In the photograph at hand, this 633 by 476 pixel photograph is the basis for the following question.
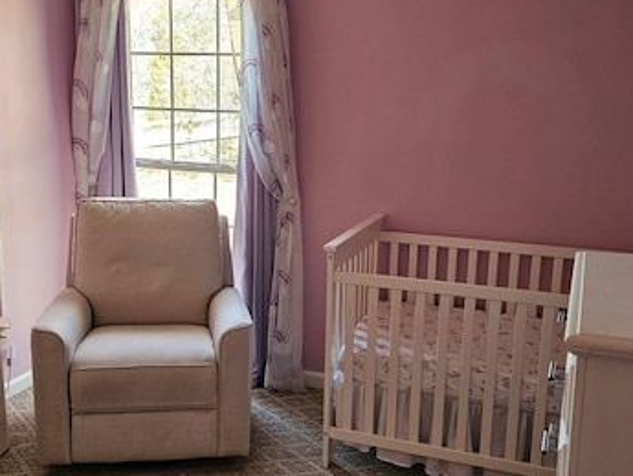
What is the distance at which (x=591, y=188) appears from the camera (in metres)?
3.18

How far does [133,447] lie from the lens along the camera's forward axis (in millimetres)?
2799

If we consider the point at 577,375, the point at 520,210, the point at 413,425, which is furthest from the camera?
the point at 520,210

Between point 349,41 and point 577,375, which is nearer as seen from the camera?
point 577,375

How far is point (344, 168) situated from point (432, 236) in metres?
0.50

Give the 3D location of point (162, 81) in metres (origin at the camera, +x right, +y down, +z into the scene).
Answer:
(-0.76, -0.77, 3.82)

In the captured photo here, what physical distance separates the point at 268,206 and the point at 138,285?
74 cm

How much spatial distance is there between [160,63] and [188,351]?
5.36 ft

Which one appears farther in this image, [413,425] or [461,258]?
[461,258]

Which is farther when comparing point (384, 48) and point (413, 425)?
point (384, 48)

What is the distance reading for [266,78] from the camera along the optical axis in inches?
134

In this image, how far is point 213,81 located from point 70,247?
109 centimetres

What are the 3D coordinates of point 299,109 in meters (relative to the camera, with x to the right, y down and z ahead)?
(-0.08, -0.58, 3.53)

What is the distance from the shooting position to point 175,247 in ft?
10.6

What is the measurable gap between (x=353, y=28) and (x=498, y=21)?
0.61 metres

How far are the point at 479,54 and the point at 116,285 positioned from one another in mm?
1769

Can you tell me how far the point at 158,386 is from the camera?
9.02ft

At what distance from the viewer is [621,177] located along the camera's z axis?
3141 mm

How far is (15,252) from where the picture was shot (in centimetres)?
352

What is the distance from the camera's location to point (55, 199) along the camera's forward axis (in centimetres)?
379

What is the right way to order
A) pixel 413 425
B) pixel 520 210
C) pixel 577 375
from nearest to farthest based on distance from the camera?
pixel 577 375
pixel 413 425
pixel 520 210

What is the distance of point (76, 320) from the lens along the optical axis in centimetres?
292

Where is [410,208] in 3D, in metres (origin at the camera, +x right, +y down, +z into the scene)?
(0.41, -0.13, 3.45)
